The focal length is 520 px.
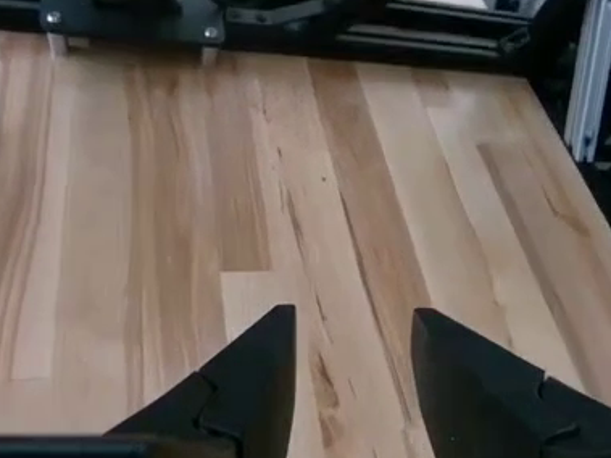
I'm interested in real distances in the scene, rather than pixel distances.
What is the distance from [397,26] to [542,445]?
1.579ft

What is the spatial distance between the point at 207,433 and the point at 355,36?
0.45 m

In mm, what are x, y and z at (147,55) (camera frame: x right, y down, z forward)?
(-122, -133, 408)

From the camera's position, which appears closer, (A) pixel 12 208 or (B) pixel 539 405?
(B) pixel 539 405

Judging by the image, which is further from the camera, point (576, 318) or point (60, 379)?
point (576, 318)

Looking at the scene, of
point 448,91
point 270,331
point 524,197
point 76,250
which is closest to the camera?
point 270,331

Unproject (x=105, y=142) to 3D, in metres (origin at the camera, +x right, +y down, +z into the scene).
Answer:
(-0.133, -0.057, 0.349)

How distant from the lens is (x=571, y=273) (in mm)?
381

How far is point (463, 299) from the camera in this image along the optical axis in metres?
0.34

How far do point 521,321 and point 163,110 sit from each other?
0.29 metres

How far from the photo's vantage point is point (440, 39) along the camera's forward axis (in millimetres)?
491

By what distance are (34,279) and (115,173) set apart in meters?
0.09

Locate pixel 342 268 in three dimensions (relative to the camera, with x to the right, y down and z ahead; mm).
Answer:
(24, 26, 335)

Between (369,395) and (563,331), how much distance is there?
0.15 metres

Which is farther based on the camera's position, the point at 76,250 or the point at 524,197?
the point at 524,197

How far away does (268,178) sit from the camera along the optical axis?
0.36 m

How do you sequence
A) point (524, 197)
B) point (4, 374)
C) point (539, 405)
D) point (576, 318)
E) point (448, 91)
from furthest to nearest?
point (448, 91)
point (524, 197)
point (576, 318)
point (4, 374)
point (539, 405)

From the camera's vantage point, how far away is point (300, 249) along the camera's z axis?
1.102 ft

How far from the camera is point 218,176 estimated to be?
0.35 meters

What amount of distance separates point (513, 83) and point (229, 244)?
34.6 cm

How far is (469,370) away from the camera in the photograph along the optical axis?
2.99 inches

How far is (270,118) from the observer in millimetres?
399

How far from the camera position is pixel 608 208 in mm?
434
